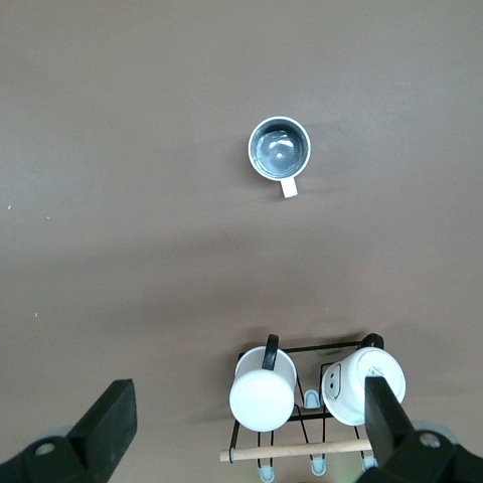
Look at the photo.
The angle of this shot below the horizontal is 78°.
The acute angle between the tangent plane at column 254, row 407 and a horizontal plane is 3°.
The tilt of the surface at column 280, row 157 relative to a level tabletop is 4°.
